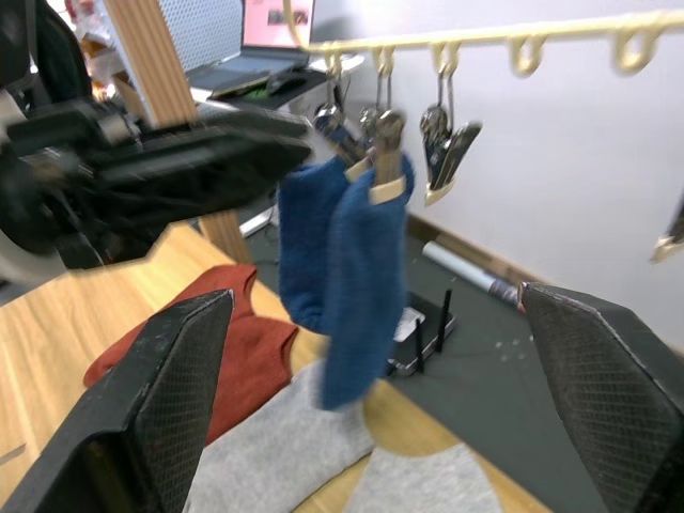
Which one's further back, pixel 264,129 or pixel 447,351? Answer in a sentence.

Pixel 447,351 sits farther back.

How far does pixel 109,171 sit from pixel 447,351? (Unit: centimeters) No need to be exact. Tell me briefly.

Estimated: 107 centimetres.

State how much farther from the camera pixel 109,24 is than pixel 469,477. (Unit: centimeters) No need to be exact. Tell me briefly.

10 centimetres behind.

